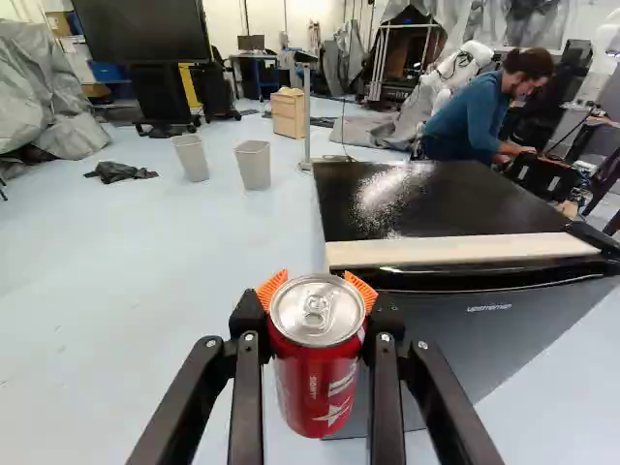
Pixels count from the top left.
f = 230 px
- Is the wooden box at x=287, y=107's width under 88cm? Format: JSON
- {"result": true}
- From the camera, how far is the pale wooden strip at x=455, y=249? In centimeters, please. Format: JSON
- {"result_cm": 35.8}
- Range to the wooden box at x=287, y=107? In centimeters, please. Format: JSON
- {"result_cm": 329.0}
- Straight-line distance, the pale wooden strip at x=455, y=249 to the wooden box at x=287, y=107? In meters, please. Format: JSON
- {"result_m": 3.578}
